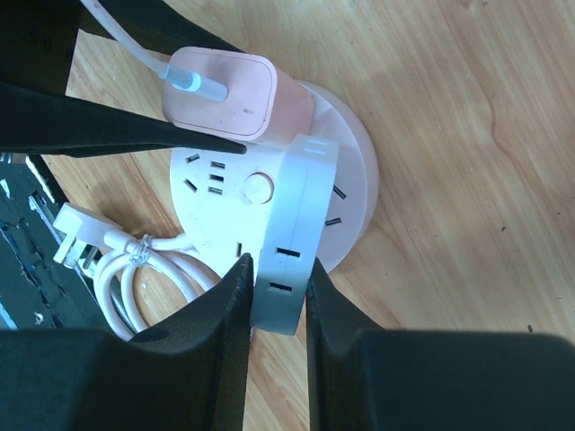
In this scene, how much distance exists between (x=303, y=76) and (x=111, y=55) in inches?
4.55

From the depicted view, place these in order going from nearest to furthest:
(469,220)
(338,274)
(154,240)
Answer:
(469,220) < (338,274) < (154,240)

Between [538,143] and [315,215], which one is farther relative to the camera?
[538,143]

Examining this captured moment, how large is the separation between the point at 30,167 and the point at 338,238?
22.9 centimetres

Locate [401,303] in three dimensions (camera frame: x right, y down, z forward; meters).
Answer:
(0.061, 0.047, 0.205)

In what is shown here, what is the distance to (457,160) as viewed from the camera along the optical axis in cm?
17.5

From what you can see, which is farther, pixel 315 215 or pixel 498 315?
pixel 498 315

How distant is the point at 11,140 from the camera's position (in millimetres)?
103

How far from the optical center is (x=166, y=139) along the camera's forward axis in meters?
0.133

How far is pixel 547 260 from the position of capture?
174mm

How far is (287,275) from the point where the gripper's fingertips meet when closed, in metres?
0.032

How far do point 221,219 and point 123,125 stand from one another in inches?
2.97

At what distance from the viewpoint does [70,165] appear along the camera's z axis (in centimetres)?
25.7

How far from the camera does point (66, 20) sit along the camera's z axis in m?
0.146

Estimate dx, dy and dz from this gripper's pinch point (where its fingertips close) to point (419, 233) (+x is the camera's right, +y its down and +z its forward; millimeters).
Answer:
(68, -10, 41)

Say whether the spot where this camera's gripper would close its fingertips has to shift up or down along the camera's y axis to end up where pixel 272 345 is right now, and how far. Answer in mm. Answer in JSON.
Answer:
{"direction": "down", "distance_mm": 63}

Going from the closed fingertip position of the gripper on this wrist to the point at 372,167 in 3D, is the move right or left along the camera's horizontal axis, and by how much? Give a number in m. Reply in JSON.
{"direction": "right", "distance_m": 0.042}

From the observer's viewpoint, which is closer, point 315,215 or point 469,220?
point 315,215

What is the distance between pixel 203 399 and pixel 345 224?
0.116 m

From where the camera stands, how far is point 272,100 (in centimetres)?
12.0

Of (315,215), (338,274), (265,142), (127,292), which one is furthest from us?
(127,292)

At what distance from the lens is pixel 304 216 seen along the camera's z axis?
111 millimetres

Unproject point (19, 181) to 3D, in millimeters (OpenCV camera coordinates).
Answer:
(-193, -24, 280)

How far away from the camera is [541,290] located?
179mm

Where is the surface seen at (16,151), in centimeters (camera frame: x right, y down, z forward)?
(-7.7, -1.8, 11.1)

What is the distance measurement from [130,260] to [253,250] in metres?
0.106

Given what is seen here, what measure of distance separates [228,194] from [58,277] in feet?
0.634
